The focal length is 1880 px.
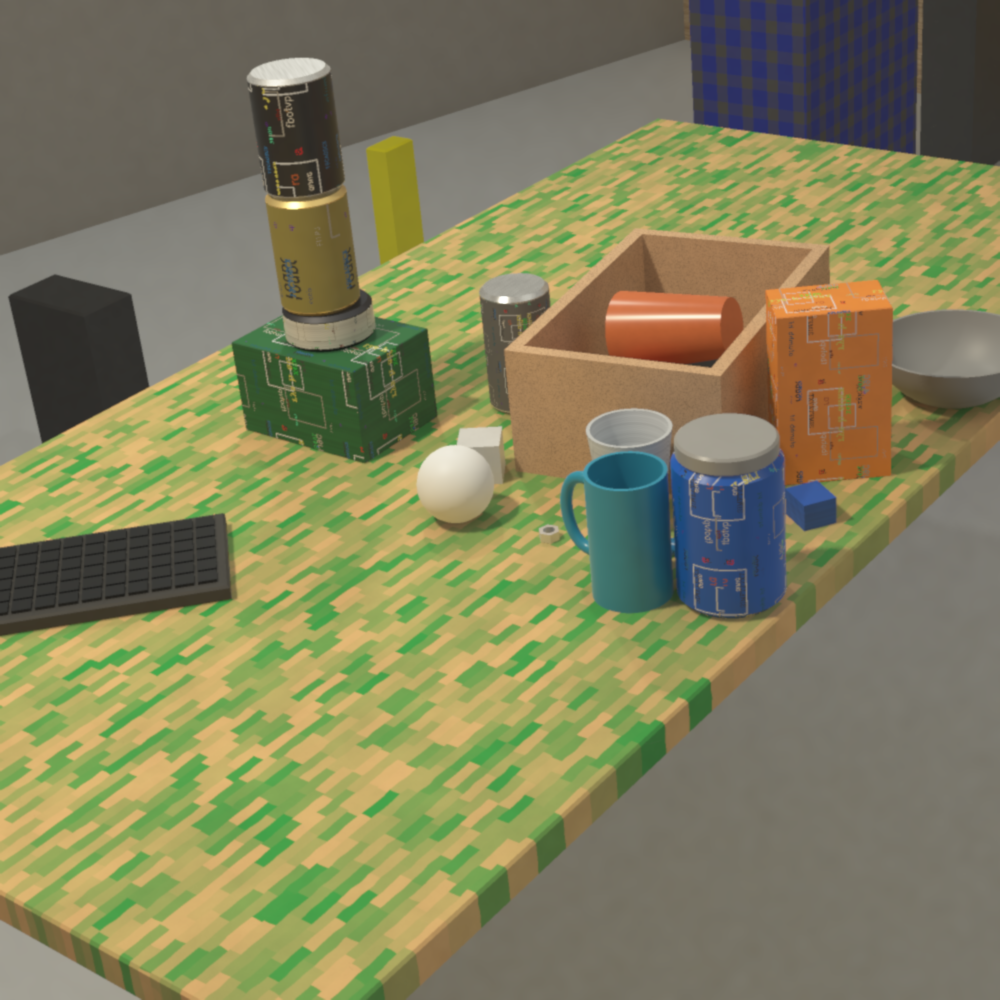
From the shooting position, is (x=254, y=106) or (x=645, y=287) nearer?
(x=254, y=106)

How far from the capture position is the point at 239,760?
1.351 m

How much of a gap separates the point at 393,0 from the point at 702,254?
3.571 m

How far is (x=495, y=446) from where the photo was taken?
5.467 ft

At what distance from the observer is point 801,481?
163.4cm

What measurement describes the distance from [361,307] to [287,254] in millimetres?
87

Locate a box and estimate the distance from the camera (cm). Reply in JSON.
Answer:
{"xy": [831, 380], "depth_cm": 158.8}

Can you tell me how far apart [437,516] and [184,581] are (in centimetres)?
22.1

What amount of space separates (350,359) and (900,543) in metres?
1.627

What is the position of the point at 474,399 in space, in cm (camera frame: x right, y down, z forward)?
(-2.5, -9.8, 184.2)

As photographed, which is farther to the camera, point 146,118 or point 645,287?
point 146,118

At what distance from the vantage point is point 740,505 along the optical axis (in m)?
1.403

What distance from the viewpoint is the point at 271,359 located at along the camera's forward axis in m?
1.757

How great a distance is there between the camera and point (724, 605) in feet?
4.743

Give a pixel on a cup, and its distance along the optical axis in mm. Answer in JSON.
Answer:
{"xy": [671, 326], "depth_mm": 1679}

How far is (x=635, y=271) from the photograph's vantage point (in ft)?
6.102

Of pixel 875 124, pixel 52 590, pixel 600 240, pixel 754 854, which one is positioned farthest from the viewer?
pixel 875 124

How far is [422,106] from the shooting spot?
5.372m

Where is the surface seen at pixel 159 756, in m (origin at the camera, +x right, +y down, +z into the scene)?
(-0.247, 0.186, 1.364)
